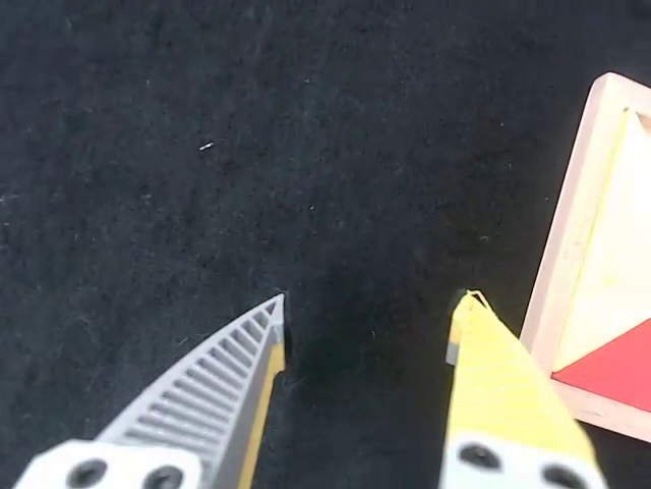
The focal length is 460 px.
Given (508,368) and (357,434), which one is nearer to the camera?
(508,368)

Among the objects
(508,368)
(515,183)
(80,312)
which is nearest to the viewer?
(508,368)

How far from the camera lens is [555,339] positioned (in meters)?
0.159

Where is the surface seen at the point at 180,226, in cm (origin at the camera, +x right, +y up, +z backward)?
(-4.3, 0.4, -14.9)

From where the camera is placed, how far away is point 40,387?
141mm

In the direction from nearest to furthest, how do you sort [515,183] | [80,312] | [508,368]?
1. [508,368]
2. [80,312]
3. [515,183]

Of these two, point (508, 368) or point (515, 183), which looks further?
point (515, 183)

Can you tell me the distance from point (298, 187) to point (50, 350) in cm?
9.2

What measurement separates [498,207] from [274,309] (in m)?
0.090

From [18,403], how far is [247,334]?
0.082 metres

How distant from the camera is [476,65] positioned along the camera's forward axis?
165 mm

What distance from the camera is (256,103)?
0.154 m

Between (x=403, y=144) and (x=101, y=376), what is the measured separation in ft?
0.404

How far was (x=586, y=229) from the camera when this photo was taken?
0.162 m

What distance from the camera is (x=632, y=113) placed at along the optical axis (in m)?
0.168

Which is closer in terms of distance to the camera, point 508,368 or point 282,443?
point 508,368

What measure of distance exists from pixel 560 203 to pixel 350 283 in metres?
0.080

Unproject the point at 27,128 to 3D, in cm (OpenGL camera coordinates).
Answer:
(-8.9, 3.4, -14.5)

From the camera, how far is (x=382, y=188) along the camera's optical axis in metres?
0.158

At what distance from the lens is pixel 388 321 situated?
15.6 centimetres

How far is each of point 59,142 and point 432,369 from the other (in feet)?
0.465

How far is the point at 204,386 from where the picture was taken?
9.3cm

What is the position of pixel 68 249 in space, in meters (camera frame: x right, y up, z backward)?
(-0.076, -0.003, -0.144)
